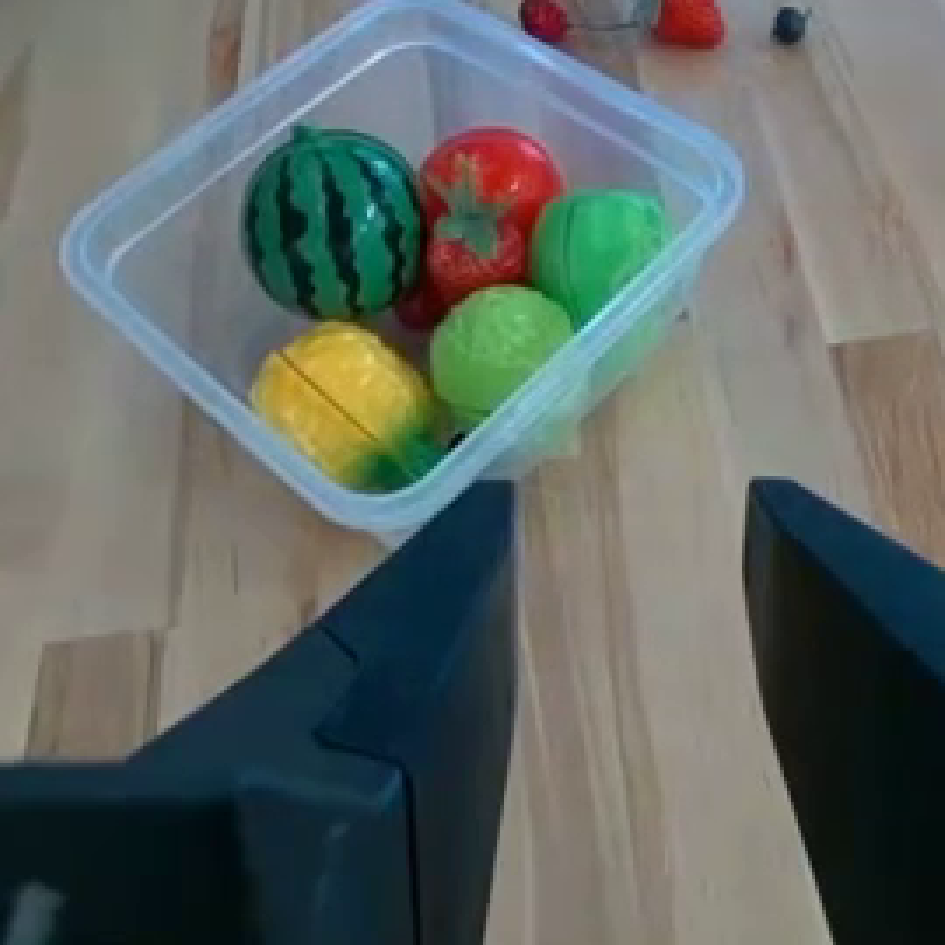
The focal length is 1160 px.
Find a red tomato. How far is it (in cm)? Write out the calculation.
Location: (491, 166)
Endpoints: (421, 170), (560, 191)
Span in the image = √((560 − 421)² + (191 − 170)²) = 141 px
Actual span ≈ 4.8 cm
Depth = focal length × actual span / span in the image = 1160 × 4.8 / 141 = 39.5 cm
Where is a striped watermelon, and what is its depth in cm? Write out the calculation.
Location: (334, 208)
Endpoints: (334, 131), (334, 316)
Span in the image = 316 − 131 = 185 px
Actual span ≈ 6.1 cm
Depth = focal length × actual span / span in the image = 1160 × 6.1 / 185 = 38.2 cm
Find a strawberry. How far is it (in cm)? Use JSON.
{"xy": [677, 8], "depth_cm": 49.9}
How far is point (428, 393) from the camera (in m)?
0.375
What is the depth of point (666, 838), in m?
0.311
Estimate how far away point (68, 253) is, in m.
0.377
